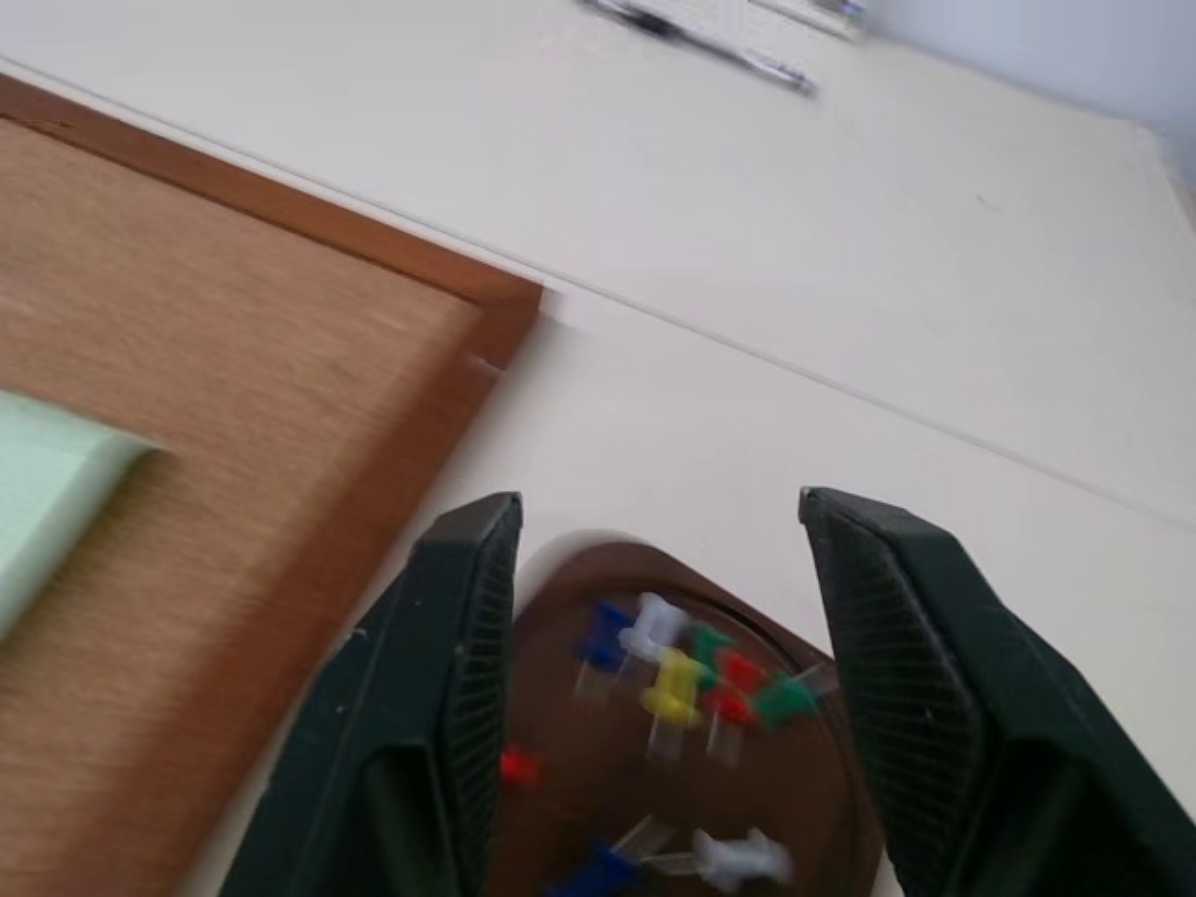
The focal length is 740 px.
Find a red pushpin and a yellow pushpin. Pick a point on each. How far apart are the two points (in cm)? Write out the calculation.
Red pushpin: pixel (740, 677), depth ≈ 16.1 cm
Yellow pushpin: pixel (669, 699), depth ≈ 15.5 cm
Gap across the image ≈ 1.6 cm
Depth gap = 16.1 - 15.5 = 0.6 cm
Distance = √(gap across the image² + depth gap²) = √(1.6² + 0.6²) = 1.7 cm
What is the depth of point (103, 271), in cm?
19.7
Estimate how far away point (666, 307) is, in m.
0.257
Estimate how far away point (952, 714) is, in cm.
6.3
